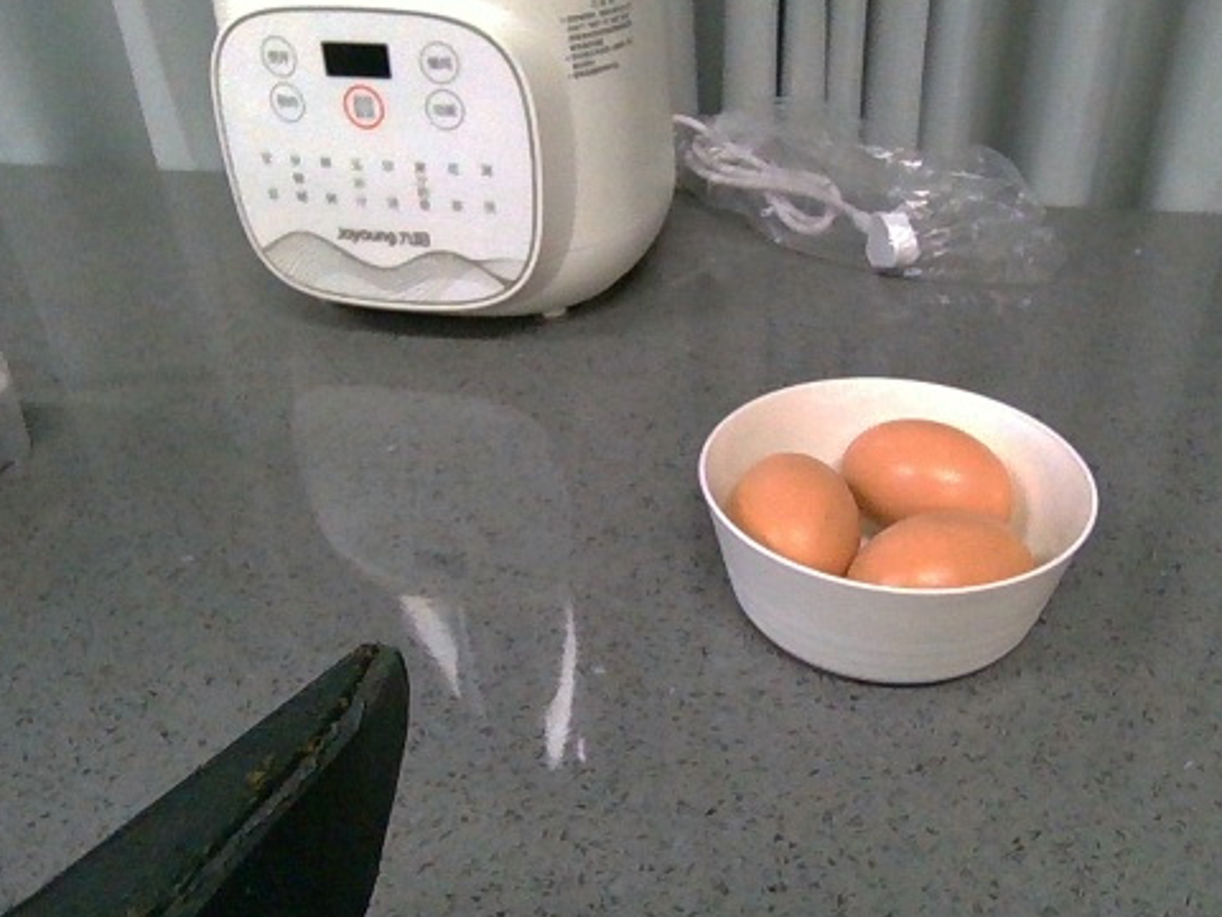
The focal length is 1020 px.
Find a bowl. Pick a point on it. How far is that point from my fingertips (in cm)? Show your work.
Where the fingertips would meet: at (797, 674), depth ≈ 10.0 cm
Bowl: at (882, 635), depth ≈ 27.4 cm
Forward = object depth - fingertip depth = 27.4 - 10.0 = 17.4 cm
Right of the fingertips ≈ 3.6 cm
Down from the fingertips ≈ 2.9 cm
Straight-line distance = sqrt(forward^2 + right^2 + down^2) = sqrt(17.4^2 + 3.6^2 + 2.9^2) = 18.0 cm
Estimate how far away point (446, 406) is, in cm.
43.9
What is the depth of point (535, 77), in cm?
42.4
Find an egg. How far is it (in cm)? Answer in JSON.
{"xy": [793, 503], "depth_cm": 30.3}
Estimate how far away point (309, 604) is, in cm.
32.4
